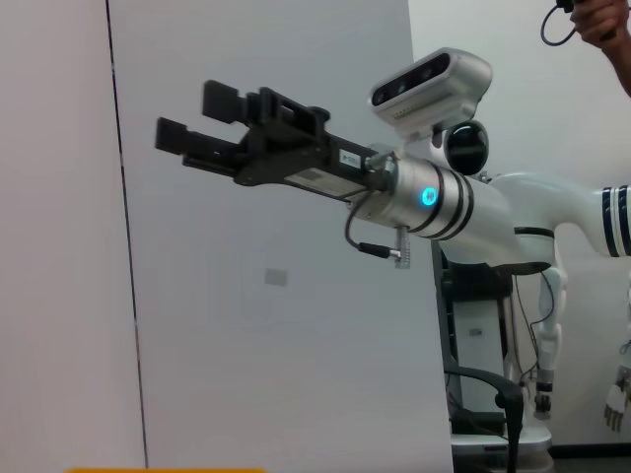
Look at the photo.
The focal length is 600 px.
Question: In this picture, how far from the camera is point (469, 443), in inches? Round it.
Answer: Around 88 in

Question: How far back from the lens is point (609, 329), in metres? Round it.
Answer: Around 2.52 m

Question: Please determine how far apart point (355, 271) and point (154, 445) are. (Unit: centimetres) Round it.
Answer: Around 35 cm

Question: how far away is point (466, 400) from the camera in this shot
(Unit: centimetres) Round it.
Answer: Around 249 cm

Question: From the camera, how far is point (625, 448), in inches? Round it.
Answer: Around 101 in

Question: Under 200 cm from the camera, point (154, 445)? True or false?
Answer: True

